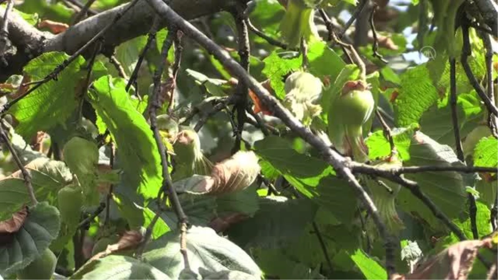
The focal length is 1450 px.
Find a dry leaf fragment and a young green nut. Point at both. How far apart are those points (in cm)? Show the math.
Dry leaf fragment: at (122, 243), depth ~ 79.5 cm
Young green nut: at (351, 119), depth ~ 79.8 cm
Offset across the image ~ 14.3 cm
Depth offset = 79.8 - 79.5 = 0.3 cm
Distance = sqrt(offset across the image**2 + depth offset**2) = sqrt(14.3**2 + 0.3**2) = 14.3 cm
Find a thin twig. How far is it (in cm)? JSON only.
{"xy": [162, 147], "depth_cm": 77.7}
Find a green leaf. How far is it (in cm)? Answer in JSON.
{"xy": [128, 135], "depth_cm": 86.5}
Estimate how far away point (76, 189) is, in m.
0.856
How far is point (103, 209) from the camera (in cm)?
91.6
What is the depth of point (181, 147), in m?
0.851
